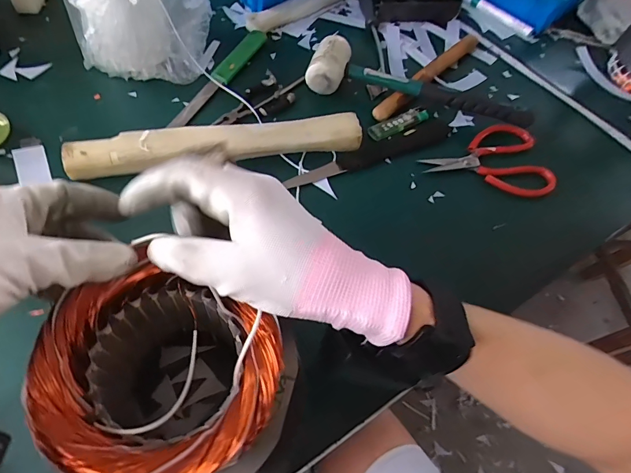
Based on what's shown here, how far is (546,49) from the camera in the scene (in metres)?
0.626

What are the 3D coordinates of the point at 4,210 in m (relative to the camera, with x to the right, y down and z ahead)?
(-0.158, -0.013, 0.183)

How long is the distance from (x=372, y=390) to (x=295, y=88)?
395 millimetres

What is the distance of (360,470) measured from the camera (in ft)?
1.712

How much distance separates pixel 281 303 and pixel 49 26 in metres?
0.618

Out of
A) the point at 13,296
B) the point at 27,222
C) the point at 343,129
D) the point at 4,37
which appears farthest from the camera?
the point at 4,37

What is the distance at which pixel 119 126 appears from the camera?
0.469 meters

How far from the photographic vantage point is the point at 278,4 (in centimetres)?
59.3

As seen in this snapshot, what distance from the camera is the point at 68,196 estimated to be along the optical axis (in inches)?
8.44

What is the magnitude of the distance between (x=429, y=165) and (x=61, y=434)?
44.9cm

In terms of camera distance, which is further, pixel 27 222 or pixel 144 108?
pixel 144 108

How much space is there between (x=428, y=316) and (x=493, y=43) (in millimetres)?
567

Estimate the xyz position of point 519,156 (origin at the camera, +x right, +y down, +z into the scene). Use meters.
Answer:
(0.262, -0.104, 0.535)

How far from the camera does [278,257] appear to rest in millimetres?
198

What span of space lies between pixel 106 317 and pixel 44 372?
0.049 m

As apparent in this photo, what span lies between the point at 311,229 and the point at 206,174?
6.3 centimetres

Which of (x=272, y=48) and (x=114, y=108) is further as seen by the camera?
(x=272, y=48)

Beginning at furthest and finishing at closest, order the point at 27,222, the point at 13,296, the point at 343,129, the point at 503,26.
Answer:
the point at 503,26 → the point at 343,129 → the point at 27,222 → the point at 13,296

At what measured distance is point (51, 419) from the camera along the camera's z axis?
173mm

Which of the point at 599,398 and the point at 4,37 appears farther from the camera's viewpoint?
the point at 4,37

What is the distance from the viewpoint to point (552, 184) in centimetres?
48.2

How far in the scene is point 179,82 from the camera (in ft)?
1.648

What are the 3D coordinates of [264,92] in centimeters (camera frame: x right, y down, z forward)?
(-6.9, -19.0, 50.9)
